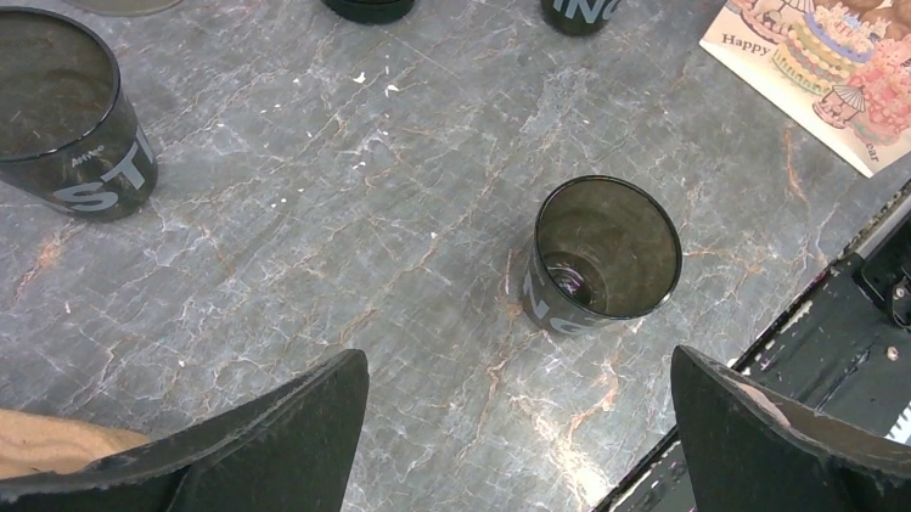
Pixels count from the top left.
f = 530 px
Q1. How far ahead of your fingertips is the black cup at column 77, row 155, counting only the way the gripper faces in inches?
A1. Looks like 5.4 in.

Q2. How far do the fingertips need to slide left or right to match up with the black cup at column 77, row 155 in inches?
A2. From here, 8.6 in left.

